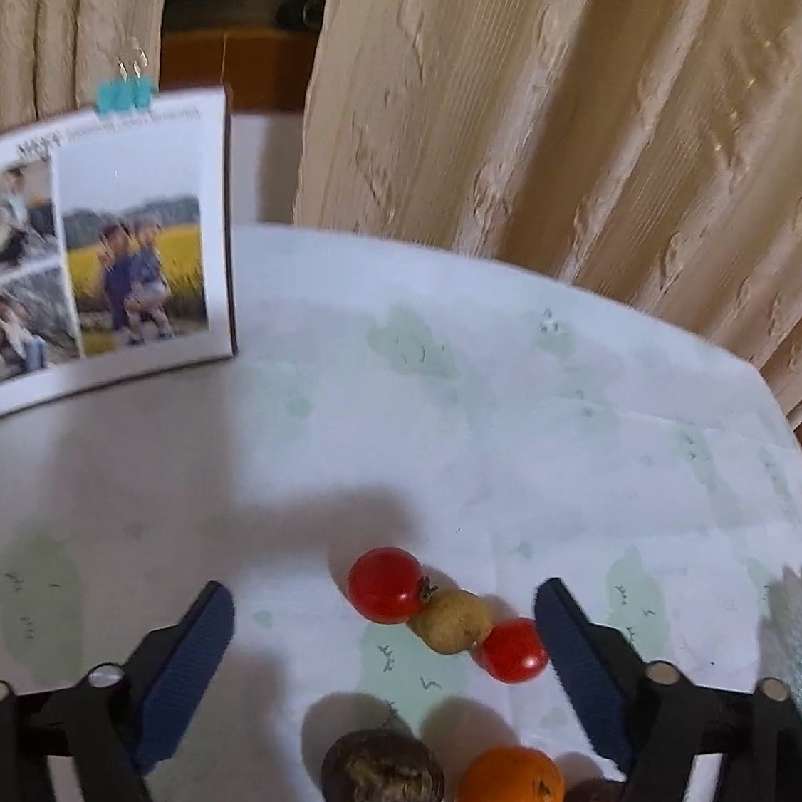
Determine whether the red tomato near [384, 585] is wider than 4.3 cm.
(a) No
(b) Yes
a
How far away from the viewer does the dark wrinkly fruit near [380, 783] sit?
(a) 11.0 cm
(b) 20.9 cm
a
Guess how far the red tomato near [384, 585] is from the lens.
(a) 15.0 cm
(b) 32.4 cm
a
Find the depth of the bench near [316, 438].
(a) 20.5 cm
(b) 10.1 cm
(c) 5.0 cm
a
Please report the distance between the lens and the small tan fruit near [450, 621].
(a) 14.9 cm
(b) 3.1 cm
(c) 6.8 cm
a
